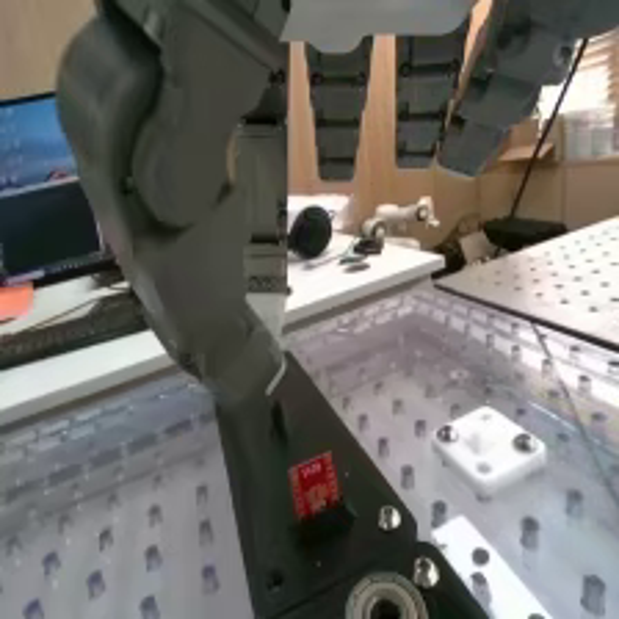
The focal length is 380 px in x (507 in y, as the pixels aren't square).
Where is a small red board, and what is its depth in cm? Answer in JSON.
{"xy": [313, 484], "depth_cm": 16.3}
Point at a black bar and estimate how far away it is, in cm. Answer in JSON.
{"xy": [272, 554], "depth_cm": 15.6}
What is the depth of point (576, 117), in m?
2.435
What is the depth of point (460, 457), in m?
0.183
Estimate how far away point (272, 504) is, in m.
0.179
